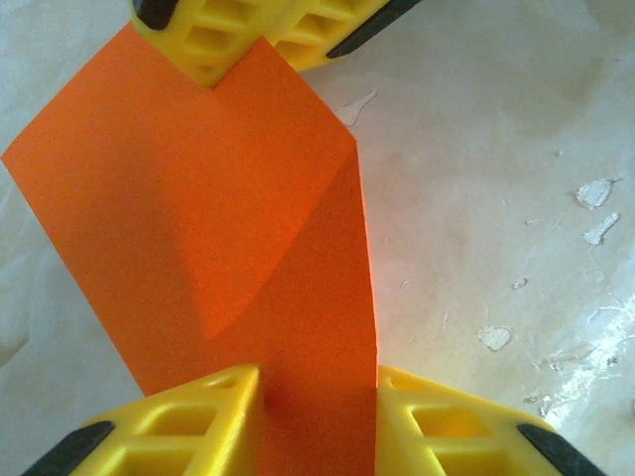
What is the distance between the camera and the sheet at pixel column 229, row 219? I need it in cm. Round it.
10
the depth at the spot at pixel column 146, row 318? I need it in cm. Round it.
11
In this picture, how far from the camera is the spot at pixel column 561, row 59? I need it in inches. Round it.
4
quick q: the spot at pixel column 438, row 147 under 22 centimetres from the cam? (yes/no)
yes
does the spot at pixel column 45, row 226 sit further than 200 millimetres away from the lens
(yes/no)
no
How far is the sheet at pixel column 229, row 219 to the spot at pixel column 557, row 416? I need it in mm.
99
